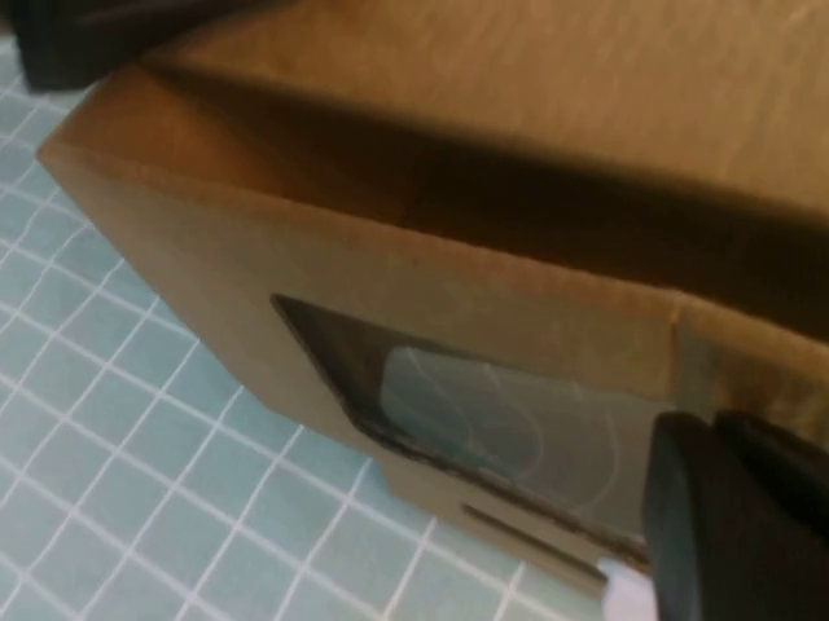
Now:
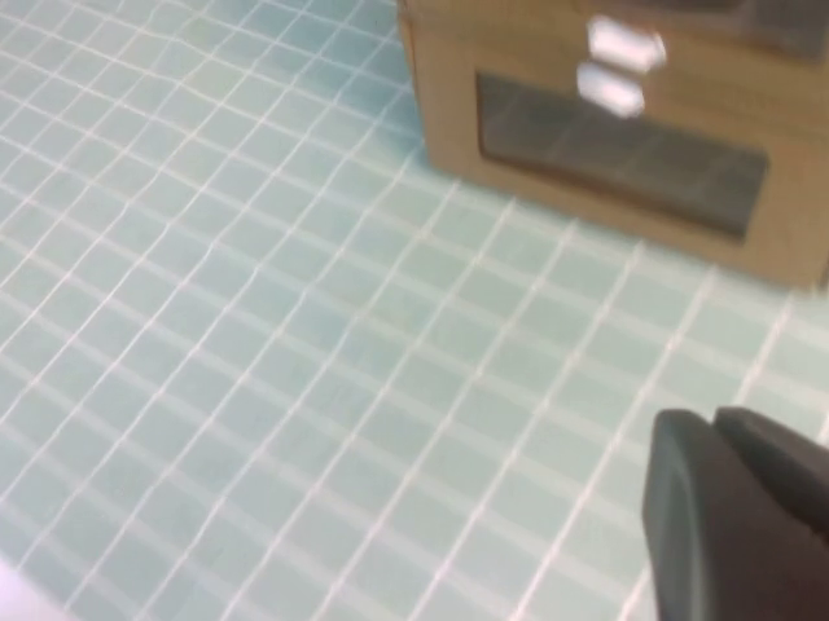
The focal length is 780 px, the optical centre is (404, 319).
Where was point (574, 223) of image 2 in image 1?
out of view
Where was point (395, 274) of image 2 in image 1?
out of view
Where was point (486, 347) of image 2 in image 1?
out of view
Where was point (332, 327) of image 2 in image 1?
out of view
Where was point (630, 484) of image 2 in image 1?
out of view
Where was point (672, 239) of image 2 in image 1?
out of view
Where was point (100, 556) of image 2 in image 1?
out of view
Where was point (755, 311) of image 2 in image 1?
out of view
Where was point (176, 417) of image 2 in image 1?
out of view
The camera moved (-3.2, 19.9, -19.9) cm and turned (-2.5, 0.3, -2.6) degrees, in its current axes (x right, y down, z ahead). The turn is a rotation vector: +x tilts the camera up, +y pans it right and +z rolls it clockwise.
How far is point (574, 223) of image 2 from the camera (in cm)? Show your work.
Match in image 1: out of view, so can't triangulate
Estimated depth ~ 55.8 cm
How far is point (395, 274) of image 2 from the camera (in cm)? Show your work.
Match in image 1: out of view, so can't triangulate
Estimated depth ~ 56.4 cm
